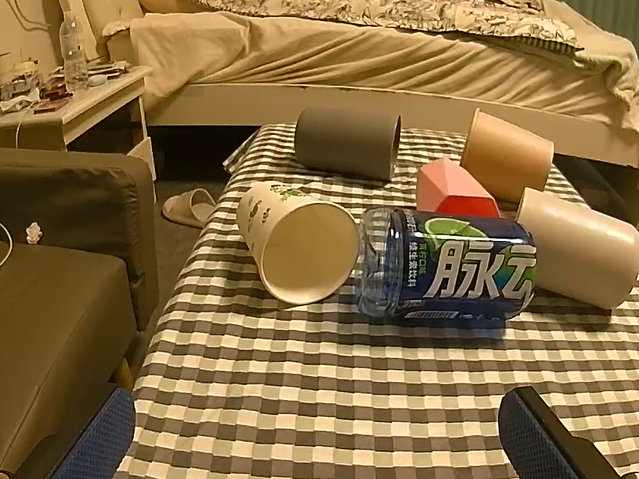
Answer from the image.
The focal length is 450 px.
Putting the white paper cup at (297, 243) into the spot the tan cup at (508, 152) currently occupies means moving it which way in the image, left or right?

right

From the camera, which is not to the left of the other, the tan cup at (508, 152) or the white paper cup at (297, 243)?

the tan cup

If the gripper drifted off the grey cup at (347, 142) and ended up over the beige cup at (580, 248), which way did it drift, left or right?

right

A person facing the same way as the camera: which side of the beige cup at (580, 248) is the grey cup at (347, 142) on for them, left or right?

left

